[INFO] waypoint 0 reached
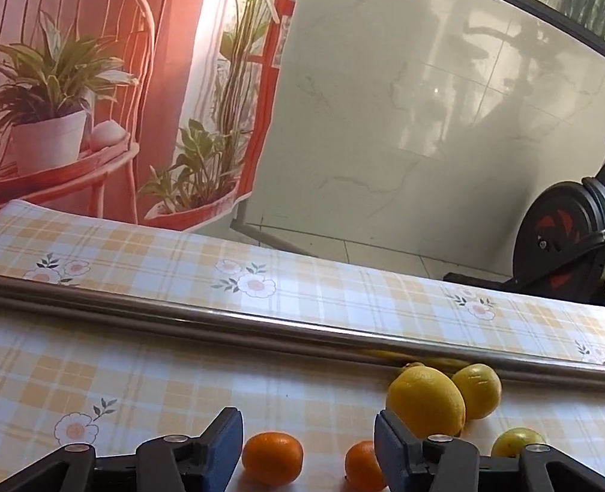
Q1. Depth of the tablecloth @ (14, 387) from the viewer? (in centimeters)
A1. About 26.5 centimeters

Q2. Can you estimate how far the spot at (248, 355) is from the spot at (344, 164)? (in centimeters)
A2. About 114.8 centimeters

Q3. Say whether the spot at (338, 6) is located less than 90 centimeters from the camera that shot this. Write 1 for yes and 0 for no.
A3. 0

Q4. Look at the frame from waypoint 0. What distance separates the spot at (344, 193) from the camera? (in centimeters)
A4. About 148.2 centimeters

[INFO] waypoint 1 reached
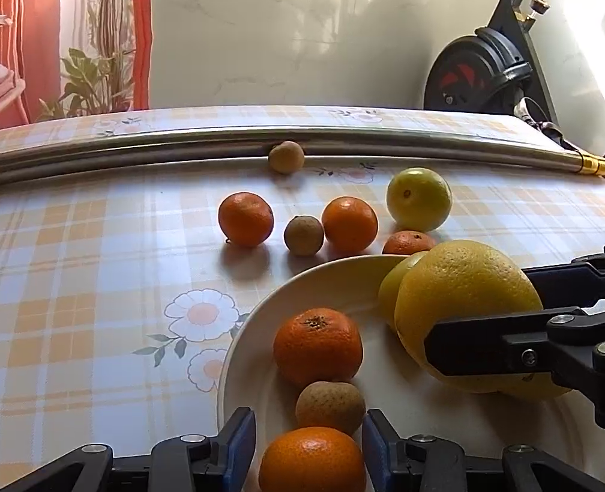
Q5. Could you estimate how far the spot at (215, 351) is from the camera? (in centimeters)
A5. About 21.5 centimeters

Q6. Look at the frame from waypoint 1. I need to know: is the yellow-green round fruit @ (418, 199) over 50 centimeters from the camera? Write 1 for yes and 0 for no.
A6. 0

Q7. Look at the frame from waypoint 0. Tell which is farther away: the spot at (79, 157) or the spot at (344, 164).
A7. The spot at (344, 164)

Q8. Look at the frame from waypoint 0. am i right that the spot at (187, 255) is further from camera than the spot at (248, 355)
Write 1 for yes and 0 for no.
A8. 1

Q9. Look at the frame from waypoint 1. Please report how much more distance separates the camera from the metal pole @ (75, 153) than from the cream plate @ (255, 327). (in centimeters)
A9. About 13.2 centimeters

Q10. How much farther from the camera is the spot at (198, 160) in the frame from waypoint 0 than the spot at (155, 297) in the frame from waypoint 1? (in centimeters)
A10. 75.5 centimeters

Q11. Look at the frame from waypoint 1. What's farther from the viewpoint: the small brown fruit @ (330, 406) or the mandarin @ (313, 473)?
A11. The small brown fruit

